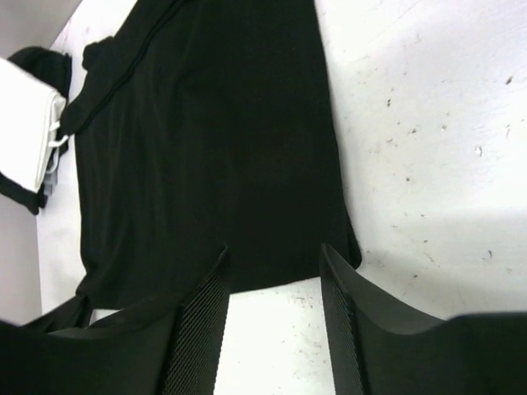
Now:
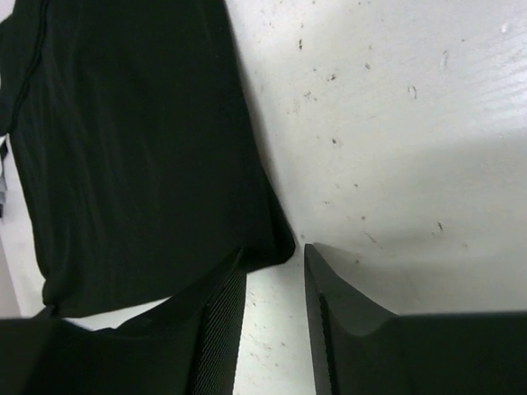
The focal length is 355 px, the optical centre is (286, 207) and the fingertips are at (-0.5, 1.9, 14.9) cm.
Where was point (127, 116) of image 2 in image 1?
[214, 136]
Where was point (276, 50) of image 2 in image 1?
[366, 104]
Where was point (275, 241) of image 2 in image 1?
[349, 254]
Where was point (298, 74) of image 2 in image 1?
[383, 124]
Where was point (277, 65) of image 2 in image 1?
[365, 115]
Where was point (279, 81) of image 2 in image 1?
[365, 127]
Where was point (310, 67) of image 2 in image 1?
[395, 121]
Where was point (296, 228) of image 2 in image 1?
[363, 244]
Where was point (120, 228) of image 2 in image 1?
[185, 231]
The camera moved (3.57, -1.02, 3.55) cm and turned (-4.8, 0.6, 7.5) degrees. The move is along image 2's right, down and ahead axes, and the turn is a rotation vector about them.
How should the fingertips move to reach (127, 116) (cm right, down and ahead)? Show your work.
Match in image 1: (214, 136)
Lens distortion: small
Corrected for the turn = (214, 136) rotated by (4.8, -0.6, -7.5) degrees = (198, 115)
Parallax in x = 198 − 127 = 71 px
Pixels from centre = 198 − 286 = -88 px
Depth = (focal length × move right − pixels from centre × move ahead) ÷ parallax = (355 × 3.57 − (-88) × 3.55) ÷ 71 = (1267.35 − (-312.4)) ÷ 71 = 1579.75 ÷ 71 = 22.2 cm
Right of the camera = (x − centre x) × depth ÷ focal length = (127 − 286) × 22.2 ÷ 355 = -9.9 cm
Down from the camera = (y − centre y) × depth ÷ focal length = (116 − 207) × 22.2 ÷ 355 = -5.7 cm
Offset = (right, down, depth) − fingertips = (-9.9, -5.7, 22.2) − (-0.5, 1.9, 14.9) = (-9.4, -7.6, 7.3) cm
Between the fingers? no
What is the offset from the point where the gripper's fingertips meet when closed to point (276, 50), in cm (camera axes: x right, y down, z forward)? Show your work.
Match in image 1: (366, 104)
Lens distortion: small
Corrected for the turn = (366, 104) rotated by (4.8, -0.6, -7.5) degrees = (348, 61)
Parallax in x = 348 − 276 = 72 px
Pixels from centre = 348 − 286 = 62 px
Depth = (focal length × move right − pixels from centre × move ahead) ÷ parallax = (355 × 3.57 − 62 × 3.55) ÷ 72 = (1267.35 − 220.1) ÷ 72 = 1047.25 ÷ 72 = 14.5 cm
Right of the camera = (x − centre x) × depth ÷ focal length = (276 − 286) × 14.5 ÷ 355 = -0.4 cm
Down from the camera = (y − centre y) × depth ÷ focal length = (50 − 207) × 14.5 ÷ 355 = -6.4 cm
Offset = (right, down, depth) − fingertips = (-0.4, -6.4, 14.5) − (-0.5, 1.9, 14.9) = (0.1, -8.3, -0.4) cm
Between the fingers? no
